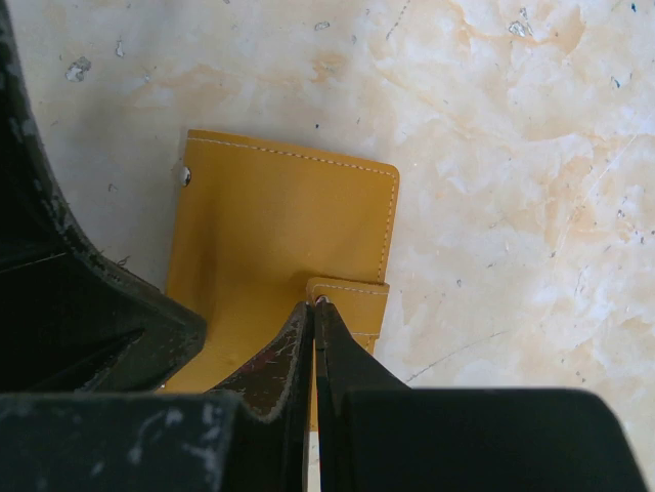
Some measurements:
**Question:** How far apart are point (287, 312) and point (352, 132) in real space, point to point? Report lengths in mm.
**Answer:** 74mm.

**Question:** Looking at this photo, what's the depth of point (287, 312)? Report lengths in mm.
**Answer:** 156mm.

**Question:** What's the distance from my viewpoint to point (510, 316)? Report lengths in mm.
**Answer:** 203mm.

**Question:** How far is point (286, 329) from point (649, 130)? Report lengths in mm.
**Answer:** 208mm.

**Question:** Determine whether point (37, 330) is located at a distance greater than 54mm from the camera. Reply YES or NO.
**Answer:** YES.

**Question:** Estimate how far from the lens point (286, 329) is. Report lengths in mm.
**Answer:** 115mm.

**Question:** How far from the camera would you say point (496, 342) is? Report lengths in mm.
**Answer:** 203mm.

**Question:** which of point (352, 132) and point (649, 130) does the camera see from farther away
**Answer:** Point (649, 130).

